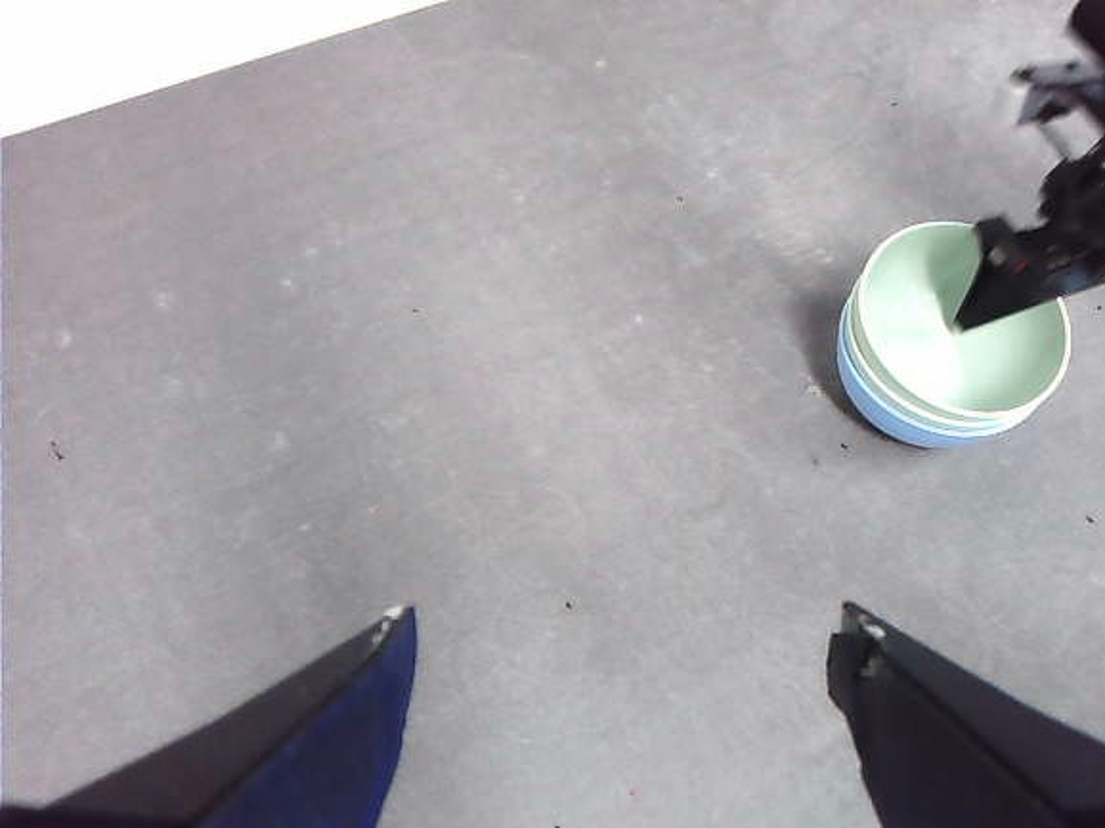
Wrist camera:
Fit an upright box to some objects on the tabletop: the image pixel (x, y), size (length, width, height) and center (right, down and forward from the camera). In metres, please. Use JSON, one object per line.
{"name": "blue bowl", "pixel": [884, 415], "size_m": [0.119, 0.032, 0.050], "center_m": [0.223, 0.000, 0.559]}

